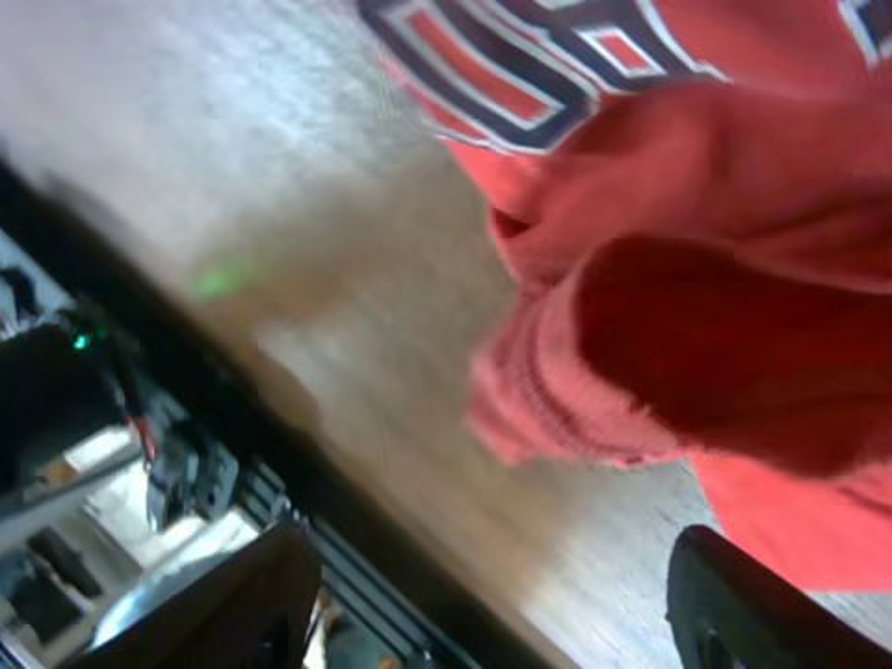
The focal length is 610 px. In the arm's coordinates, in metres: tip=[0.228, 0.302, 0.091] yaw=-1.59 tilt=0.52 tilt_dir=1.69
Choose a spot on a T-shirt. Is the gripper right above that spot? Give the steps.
T-shirt: pixel (783, 175)
Spot straight below the gripper: (666, 308)
Error right in the image ≈ 0.026 m
Error up in the image ≈ 0.052 m
Image right, in the arm's axes = (cos(yaw), sin(yaw)) = (cos(-1.59), sin(-1.59)) = (-0.019, -1.000)
Image up, in the arm's axes = (-sin(yaw), cos(yaw)) = (1.000, -0.019)
Move = error right × image right + error up × image up = 0.026 × (-0.019, -1.000) + 0.052 × (1.000, -0.019) = (0.052, -0.027) m
New position = tip + move = (0.228, 0.302) + (0.052, -0.027) = (0.280, 0.275) m
Length of the move = √(0.052² + (-0.027)²) = 0.059 m
Lined up (within 0.02 m)? 0.059 ≥ 0.02, so no
